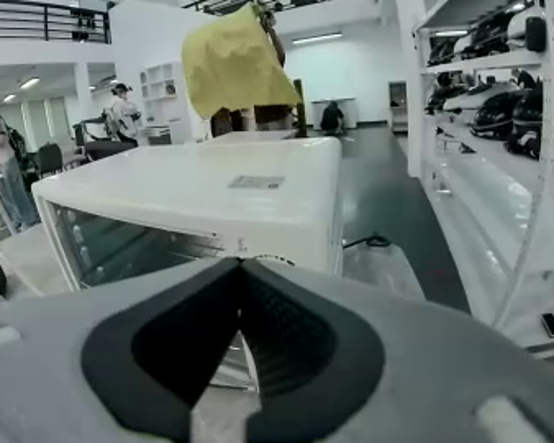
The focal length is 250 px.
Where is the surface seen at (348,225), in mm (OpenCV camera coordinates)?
(582, 47, 2082)

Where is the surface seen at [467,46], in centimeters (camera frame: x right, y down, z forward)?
(105.1, -80.4, 93.0)

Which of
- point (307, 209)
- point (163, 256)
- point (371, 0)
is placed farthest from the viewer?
point (371, 0)

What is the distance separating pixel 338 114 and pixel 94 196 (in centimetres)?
502.5

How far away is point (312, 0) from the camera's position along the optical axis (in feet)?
11.832

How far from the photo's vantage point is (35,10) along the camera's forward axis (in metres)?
2.139

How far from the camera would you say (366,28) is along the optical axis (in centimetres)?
391.1

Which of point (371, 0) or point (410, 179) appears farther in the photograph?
point (371, 0)

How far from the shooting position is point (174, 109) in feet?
12.706

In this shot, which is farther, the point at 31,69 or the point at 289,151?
the point at 31,69

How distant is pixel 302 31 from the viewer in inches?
162.61

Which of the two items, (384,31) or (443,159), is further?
(384,31)

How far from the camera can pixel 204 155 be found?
34.3 cm

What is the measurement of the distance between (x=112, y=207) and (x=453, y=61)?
6.301 ft

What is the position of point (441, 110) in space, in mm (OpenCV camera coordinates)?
(1370, -791, 1715)

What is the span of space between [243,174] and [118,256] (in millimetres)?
355

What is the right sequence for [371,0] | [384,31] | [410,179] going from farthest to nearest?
[384,31] → [371,0] → [410,179]

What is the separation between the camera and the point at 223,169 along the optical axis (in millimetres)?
270

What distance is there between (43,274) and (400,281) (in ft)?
2.609

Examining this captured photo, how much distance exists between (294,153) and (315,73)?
5.270 meters

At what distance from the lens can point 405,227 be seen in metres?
1.947

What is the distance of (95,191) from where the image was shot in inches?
9.38

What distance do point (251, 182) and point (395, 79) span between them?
5620 mm
